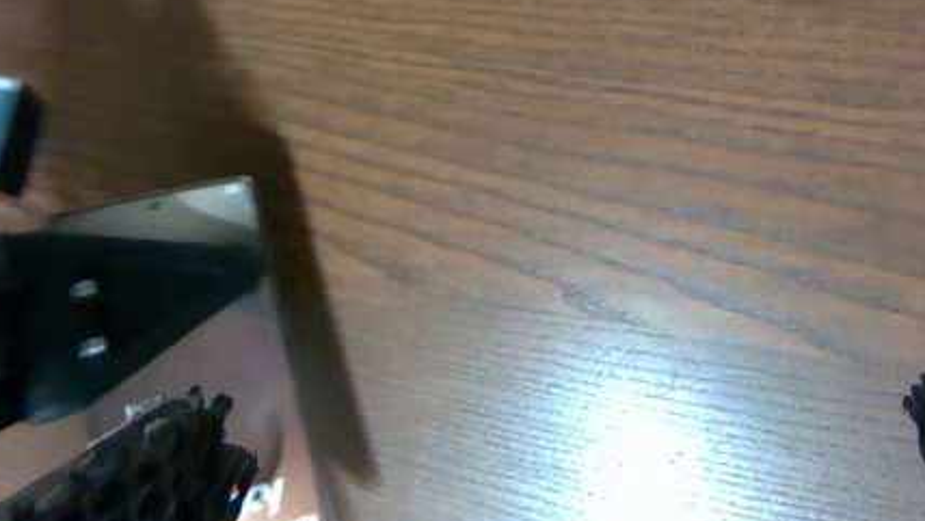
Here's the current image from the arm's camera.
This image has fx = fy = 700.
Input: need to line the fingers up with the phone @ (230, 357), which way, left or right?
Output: Left.
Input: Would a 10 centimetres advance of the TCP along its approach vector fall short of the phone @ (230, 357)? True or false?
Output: True.
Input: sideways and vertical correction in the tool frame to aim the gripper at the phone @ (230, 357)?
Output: Left: 14.5 centimetres, down: 13.5 centimetres.
